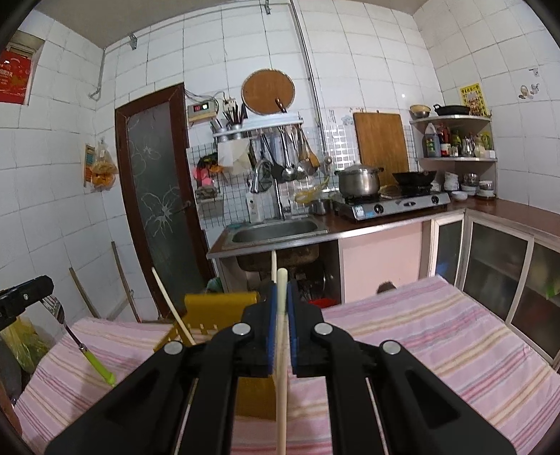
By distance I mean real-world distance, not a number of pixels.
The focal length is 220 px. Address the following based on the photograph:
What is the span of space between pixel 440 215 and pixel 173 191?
177.3 cm

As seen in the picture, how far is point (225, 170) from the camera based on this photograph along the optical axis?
4.440 ft

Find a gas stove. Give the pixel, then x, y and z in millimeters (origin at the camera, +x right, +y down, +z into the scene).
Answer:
(395, 205), at (617, -121, 1067)

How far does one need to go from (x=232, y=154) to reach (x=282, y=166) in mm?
320

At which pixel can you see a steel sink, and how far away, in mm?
(275, 231), 1213 mm

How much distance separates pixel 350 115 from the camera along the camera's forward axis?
4.669 feet

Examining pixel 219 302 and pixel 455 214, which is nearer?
pixel 219 302

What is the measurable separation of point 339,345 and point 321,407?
0.26 m

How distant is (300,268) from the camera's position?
4.519 ft

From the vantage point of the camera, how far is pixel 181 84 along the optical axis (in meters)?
1.28

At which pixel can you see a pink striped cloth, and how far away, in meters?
(440,334), 0.282 meters

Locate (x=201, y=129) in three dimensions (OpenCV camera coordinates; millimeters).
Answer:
(-546, -685, 1375)

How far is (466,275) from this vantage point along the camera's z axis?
1.07 meters

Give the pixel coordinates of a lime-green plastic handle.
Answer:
(99, 366)

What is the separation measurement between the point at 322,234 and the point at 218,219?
0.82 meters

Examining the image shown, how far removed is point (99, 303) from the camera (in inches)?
46.19

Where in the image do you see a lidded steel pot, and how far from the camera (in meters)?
[358, 179], 1.130 meters

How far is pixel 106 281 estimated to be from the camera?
1.32 meters

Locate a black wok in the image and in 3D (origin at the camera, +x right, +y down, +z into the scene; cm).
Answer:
(412,178), at (82.2, -30.7, 117.2)

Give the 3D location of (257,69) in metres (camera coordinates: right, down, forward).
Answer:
(-0.160, -1.148, 1.303)

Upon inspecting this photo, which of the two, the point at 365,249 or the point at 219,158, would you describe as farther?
the point at 219,158

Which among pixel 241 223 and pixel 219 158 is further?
pixel 241 223

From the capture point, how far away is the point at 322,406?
0.23 meters
